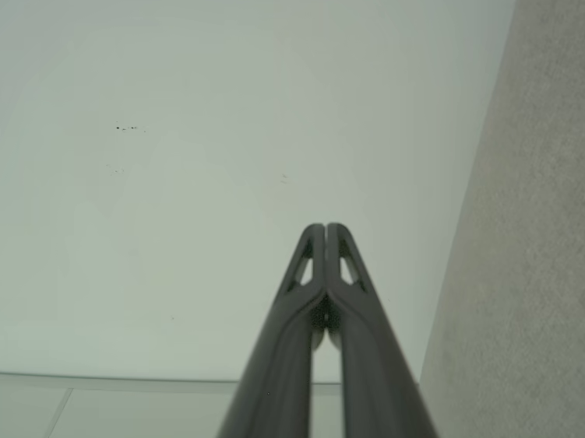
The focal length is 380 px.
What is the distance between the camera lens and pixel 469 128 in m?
0.559

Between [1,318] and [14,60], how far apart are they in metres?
0.607

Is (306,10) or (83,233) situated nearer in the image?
(306,10)

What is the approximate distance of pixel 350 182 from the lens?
640mm

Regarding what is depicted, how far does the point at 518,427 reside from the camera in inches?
10.31

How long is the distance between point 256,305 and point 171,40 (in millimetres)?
513

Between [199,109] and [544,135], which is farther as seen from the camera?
[199,109]

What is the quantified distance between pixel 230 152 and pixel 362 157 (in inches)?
8.46

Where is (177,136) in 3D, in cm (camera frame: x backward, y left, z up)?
(-62.8, 18.3, 13.4)

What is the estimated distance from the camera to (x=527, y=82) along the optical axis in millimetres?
259

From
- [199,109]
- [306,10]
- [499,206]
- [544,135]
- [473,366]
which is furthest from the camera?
[199,109]

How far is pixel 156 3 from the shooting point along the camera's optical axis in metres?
0.524

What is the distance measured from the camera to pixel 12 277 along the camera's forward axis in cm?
83.9

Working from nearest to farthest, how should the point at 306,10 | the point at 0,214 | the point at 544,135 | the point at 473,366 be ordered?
the point at 544,135
the point at 473,366
the point at 306,10
the point at 0,214

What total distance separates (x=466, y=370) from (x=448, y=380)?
0.073 meters

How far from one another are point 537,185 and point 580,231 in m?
0.054

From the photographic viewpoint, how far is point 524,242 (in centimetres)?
25.6

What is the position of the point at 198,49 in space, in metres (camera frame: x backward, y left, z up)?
(-0.551, 0.134, 0.243)

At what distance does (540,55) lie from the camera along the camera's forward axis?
9.52 inches

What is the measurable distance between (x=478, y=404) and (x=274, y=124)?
456 millimetres

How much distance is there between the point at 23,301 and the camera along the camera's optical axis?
0.864m

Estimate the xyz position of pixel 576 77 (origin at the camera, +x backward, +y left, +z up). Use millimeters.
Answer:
(-200, -160, 80)

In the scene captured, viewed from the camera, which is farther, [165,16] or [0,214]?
[0,214]
